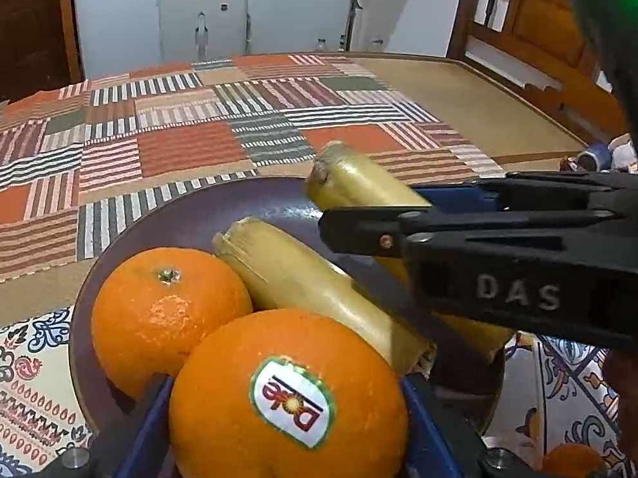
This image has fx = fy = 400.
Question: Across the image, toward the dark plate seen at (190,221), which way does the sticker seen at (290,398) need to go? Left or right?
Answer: left

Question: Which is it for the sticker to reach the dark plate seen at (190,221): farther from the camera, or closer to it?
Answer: farther

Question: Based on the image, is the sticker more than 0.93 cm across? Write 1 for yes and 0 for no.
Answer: 1

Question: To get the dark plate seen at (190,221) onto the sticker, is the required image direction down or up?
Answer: down

